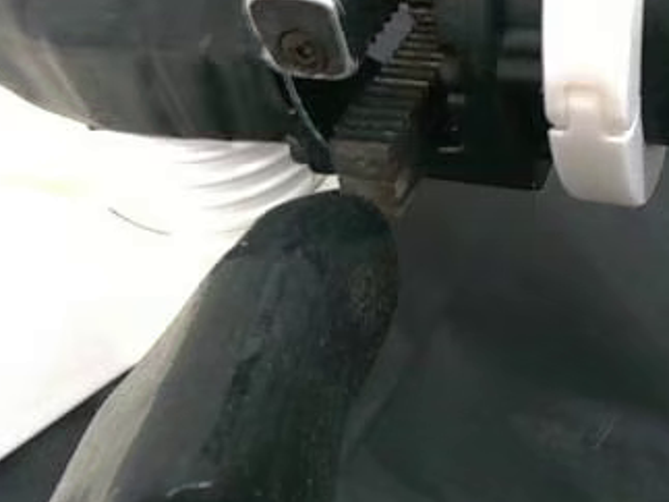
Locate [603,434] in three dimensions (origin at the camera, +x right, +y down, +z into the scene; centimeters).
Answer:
(5.8, 4.0, 18.1)

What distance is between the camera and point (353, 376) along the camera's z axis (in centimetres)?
8.3

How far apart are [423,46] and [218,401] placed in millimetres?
61

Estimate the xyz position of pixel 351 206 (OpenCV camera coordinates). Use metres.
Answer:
(0.002, -0.005, 0.090)

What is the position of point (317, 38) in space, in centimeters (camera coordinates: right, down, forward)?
(-0.2, -2.4, 9.3)

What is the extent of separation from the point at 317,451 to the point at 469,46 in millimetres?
51

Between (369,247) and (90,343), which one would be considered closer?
(369,247)

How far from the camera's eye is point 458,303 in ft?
0.68

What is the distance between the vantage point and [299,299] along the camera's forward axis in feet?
0.24

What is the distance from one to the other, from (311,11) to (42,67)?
0.05 metres

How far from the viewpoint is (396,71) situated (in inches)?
4.23

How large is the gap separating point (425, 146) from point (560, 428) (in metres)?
0.10

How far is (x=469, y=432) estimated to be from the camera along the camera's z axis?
18.5cm

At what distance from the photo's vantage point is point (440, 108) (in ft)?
0.35

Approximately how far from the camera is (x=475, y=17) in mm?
95

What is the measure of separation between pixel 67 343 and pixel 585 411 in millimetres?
111

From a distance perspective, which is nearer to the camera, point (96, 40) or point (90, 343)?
point (96, 40)

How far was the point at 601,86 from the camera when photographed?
0.09 metres

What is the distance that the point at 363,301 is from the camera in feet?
0.28

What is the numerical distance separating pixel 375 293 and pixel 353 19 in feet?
0.10
